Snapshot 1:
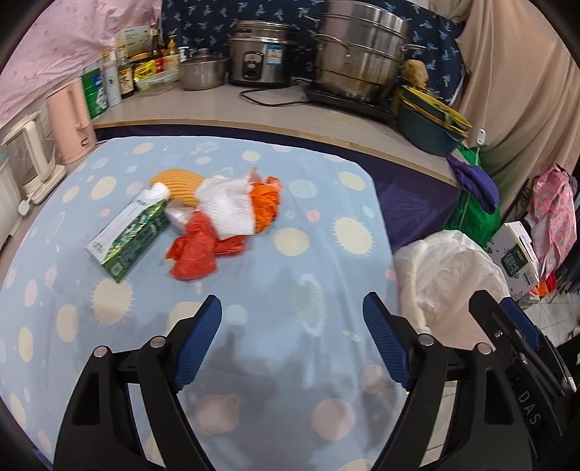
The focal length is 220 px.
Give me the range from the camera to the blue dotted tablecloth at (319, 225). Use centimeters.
About 30.9 centimetres.
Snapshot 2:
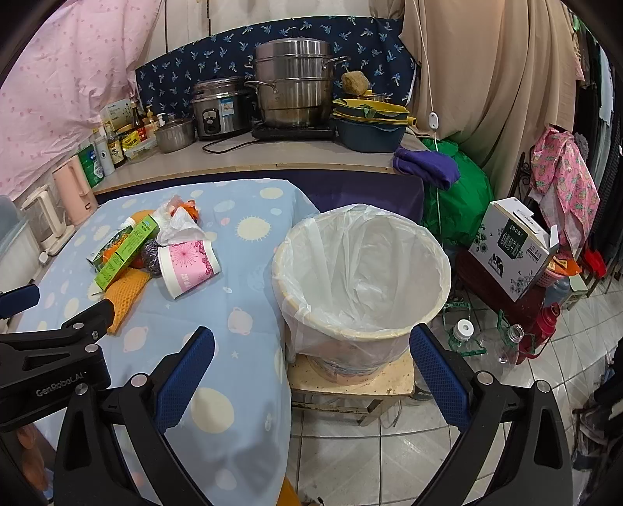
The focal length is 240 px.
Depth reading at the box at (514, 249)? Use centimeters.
55.4 centimetres from the camera.
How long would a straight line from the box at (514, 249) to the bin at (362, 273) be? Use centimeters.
roughly 53.2 centimetres
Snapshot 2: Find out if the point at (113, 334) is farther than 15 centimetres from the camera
yes
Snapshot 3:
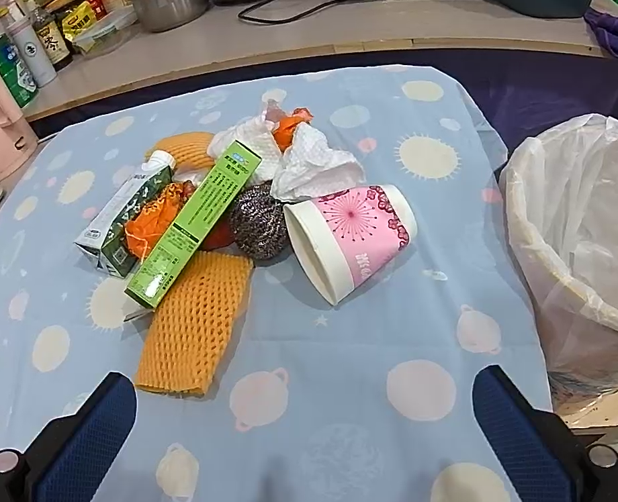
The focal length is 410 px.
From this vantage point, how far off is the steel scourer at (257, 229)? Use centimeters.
Estimated at 32.3 centimetres.
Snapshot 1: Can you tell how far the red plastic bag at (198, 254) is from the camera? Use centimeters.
It's about 22.0 centimetres away.
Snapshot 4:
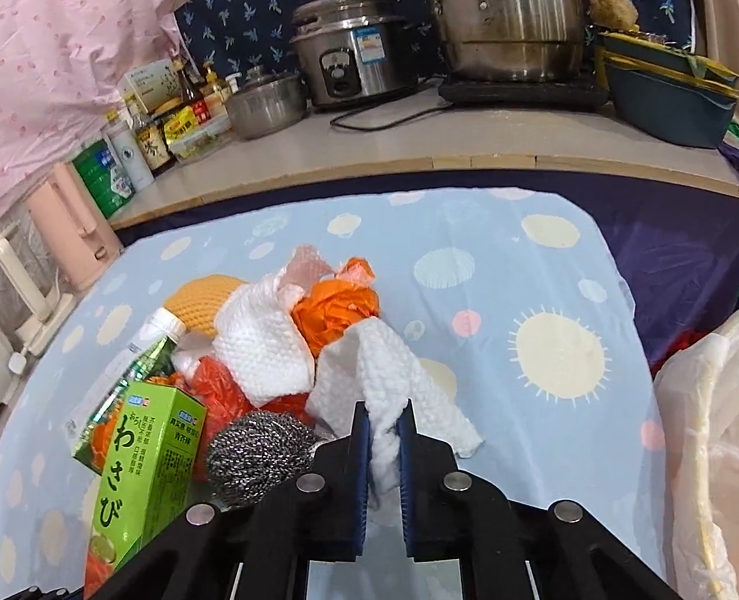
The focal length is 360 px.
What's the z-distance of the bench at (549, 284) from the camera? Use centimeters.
Around 23.5 centimetres.
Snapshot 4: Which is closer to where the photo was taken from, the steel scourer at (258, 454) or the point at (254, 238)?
the steel scourer at (258, 454)
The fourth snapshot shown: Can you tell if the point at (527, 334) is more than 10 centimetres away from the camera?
yes
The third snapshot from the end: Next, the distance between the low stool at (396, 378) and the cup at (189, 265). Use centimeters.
Somewhere around 44.3 centimetres.
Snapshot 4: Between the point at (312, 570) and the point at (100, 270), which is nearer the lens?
The closer one is the point at (312, 570).
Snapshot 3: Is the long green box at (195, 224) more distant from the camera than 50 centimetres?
no
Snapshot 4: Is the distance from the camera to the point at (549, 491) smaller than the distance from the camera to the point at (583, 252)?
yes
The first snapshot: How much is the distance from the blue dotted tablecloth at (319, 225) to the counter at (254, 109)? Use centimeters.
Just about 38.2 centimetres.
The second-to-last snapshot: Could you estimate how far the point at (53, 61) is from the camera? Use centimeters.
83.2 centimetres from the camera.
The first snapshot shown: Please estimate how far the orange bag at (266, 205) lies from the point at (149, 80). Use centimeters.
Best guess: 73.4 centimetres.
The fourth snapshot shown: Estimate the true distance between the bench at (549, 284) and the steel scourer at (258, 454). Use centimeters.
About 21.7 centimetres apart.
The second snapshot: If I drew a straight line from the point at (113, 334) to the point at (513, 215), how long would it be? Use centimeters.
Straight line: 100.1 centimetres.
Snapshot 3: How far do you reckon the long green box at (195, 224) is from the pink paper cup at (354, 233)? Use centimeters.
roughly 12.1 centimetres
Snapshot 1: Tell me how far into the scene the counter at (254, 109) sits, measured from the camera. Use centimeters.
Approximately 49.7 centimetres.
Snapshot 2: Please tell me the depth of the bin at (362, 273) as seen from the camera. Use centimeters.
The camera is 48.5 centimetres from the bin at (362, 273).
